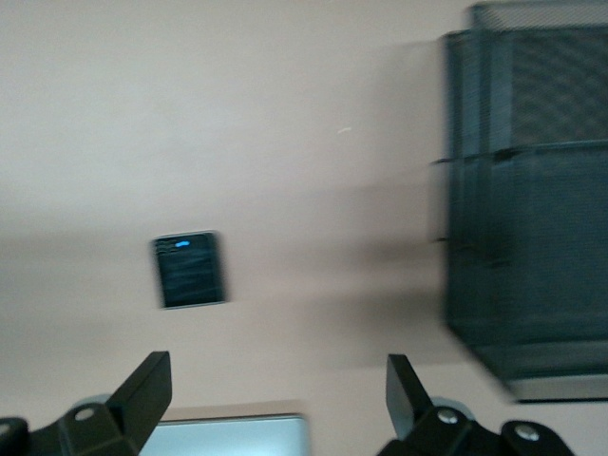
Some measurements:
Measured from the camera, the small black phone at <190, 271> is 17 inches away.
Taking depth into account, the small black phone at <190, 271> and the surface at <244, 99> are 8 inches apart.
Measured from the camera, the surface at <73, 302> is 17 inches away.
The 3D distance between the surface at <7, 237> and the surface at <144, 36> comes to 11 inches.
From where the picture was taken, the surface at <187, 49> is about 15 inches away.
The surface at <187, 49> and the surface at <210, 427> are 17 inches apart.
